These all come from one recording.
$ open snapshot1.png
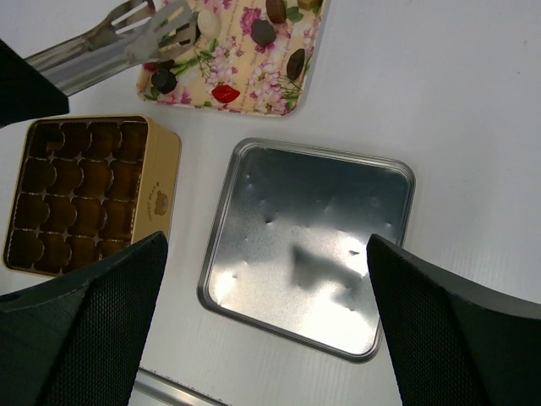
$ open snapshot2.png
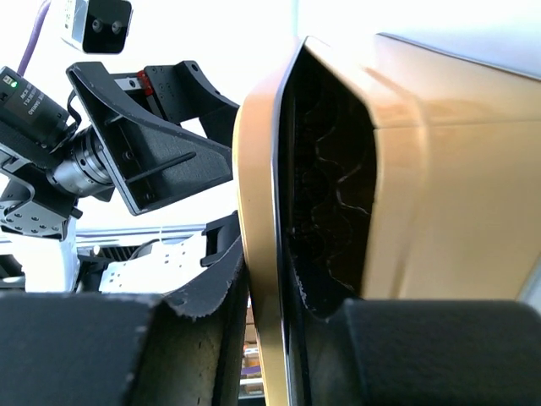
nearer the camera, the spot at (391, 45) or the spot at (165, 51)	the spot at (391, 45)
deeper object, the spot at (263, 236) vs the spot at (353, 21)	the spot at (353, 21)
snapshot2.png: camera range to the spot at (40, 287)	450 mm
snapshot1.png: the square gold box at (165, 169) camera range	364 mm
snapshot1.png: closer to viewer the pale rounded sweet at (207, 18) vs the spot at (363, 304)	the spot at (363, 304)
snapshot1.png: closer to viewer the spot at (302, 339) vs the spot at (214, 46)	the spot at (302, 339)
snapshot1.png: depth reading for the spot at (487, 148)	290 mm
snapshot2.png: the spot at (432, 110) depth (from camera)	84 mm
